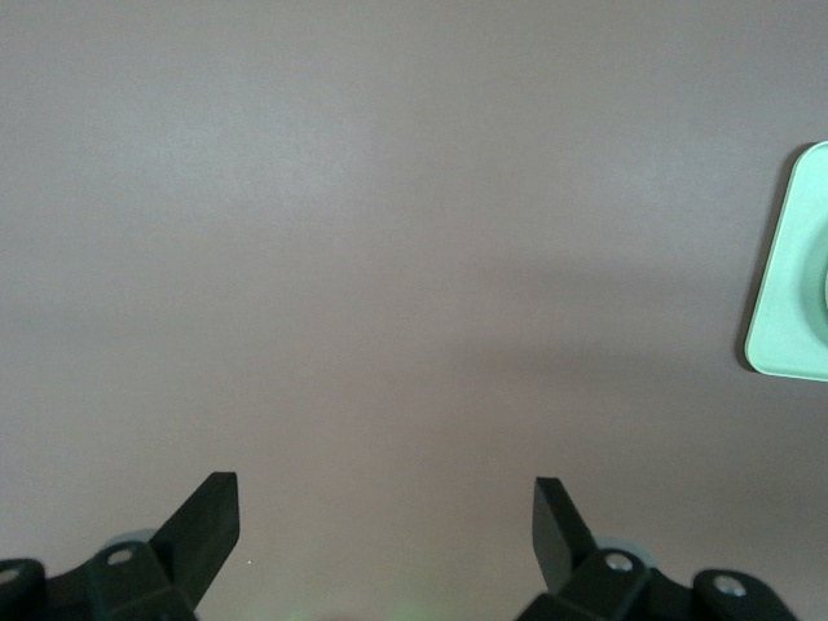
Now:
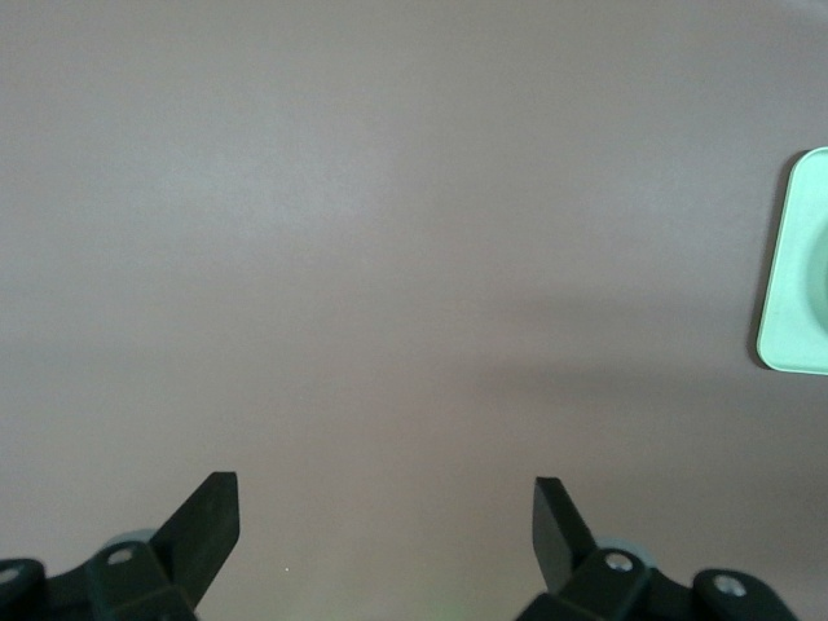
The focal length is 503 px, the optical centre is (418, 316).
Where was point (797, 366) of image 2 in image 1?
[785, 370]
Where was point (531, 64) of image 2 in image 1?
[523, 34]
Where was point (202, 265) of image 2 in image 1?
[159, 243]
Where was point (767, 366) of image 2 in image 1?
[754, 370]
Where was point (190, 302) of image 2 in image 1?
[146, 282]
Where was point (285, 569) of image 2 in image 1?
[247, 563]
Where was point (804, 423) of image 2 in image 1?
[786, 428]
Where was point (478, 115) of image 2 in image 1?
[463, 89]
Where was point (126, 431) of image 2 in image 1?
[76, 418]
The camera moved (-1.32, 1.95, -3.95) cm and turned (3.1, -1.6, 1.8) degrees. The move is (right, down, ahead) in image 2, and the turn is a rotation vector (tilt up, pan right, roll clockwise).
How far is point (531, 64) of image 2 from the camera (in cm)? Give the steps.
In image 1: (523, 34)
Lens distortion: small
With the camera's turn undone = (523, 34) rotated by (-3.1, 1.6, -1.8) degrees = (526, 64)
Shift in x = 526 − 531 = -5 px, too small to triangulate
Depth ≈ 57.8 cm
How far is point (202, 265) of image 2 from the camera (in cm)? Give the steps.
In image 1: (159, 243)
Lens distortion: small
With the camera's turn undone = (159, 243) rotated by (-3.1, 1.6, -1.8) degrees = (176, 279)
Shift in x = 176 − 202 = -26 px
Pixels from centre = 176 − 418 = -242 px
Depth = (focal length × move right − pixels from centre × move ahead) / shift = (503 × (-1.32) − (-242) × (-3.95)) / (-26) = (-663.96 − 955.9) / (-26) = -1619.86 / (-26) = 62.3 cm
